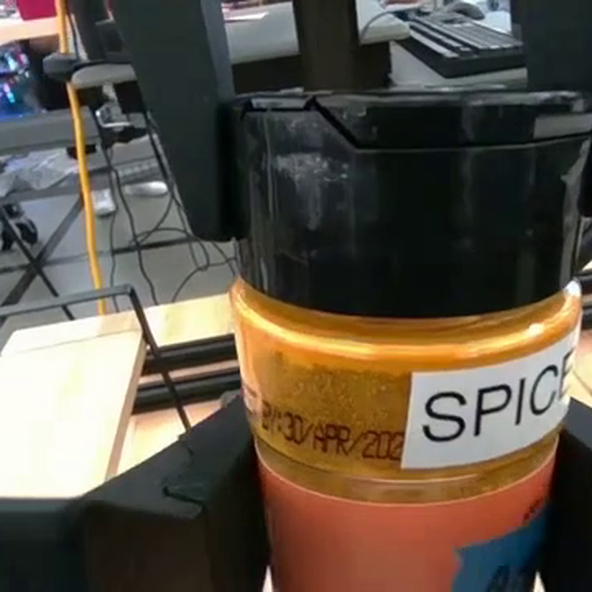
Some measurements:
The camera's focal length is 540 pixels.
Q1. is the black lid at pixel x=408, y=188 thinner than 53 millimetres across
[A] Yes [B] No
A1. A

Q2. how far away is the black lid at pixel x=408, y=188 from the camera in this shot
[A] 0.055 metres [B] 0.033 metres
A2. A

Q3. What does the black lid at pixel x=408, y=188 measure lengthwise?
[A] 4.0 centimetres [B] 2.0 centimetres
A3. A

